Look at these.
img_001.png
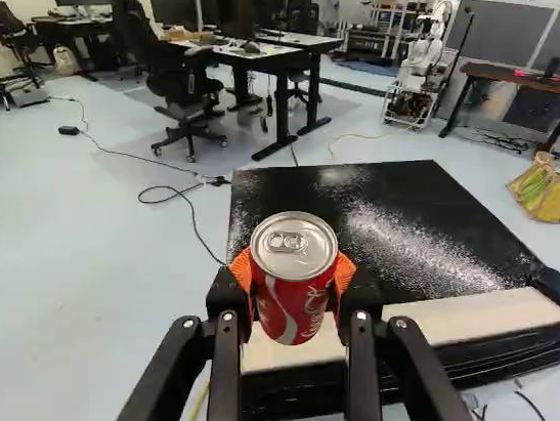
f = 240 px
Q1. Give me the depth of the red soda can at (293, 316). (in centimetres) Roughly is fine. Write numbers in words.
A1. sixteen centimetres

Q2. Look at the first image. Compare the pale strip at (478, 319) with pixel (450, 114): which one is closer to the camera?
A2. the pale strip at (478, 319)

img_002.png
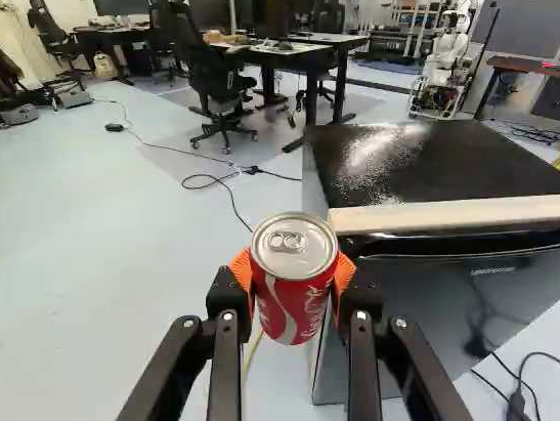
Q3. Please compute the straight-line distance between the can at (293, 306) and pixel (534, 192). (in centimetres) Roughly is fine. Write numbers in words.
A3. forty-eight centimetres

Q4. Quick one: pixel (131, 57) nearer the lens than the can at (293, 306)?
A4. no

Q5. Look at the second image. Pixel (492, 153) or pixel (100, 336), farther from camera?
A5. pixel (100, 336)

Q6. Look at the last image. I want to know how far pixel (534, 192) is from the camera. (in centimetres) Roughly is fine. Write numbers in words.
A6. thirty-eight centimetres

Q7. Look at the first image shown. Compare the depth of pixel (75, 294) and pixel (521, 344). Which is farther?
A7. pixel (75, 294)

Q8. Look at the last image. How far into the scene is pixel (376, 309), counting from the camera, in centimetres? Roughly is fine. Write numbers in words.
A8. thirteen centimetres

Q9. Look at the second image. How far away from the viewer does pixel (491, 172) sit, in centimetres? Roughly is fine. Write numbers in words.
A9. forty-three centimetres

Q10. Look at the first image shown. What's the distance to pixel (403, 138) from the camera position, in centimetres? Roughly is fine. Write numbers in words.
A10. two hundred fifty-seven centimetres

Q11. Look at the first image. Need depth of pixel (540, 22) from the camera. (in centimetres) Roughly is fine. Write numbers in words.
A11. two hundred eleven centimetres

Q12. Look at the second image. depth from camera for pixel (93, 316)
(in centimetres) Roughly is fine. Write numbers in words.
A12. one hundred eight centimetres

